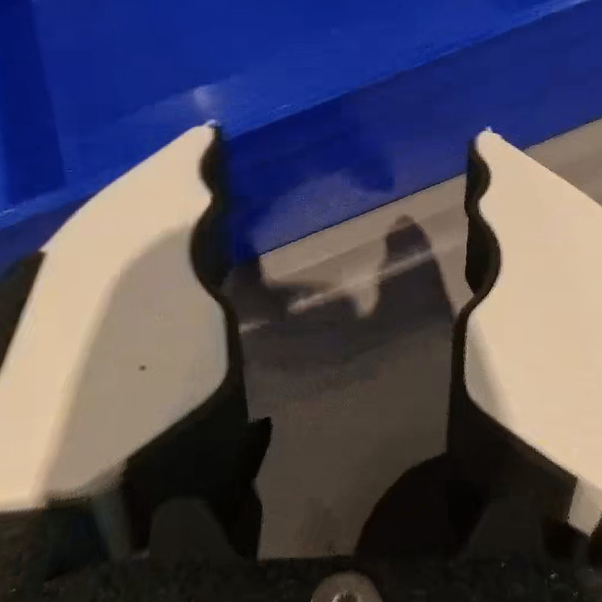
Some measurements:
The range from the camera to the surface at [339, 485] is 22.4 cm.
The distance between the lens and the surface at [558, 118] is 22.5 cm.
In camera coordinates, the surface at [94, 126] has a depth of 28.2 cm.
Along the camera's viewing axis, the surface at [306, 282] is 24.5 cm out.
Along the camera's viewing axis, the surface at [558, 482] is 6.6 cm out.
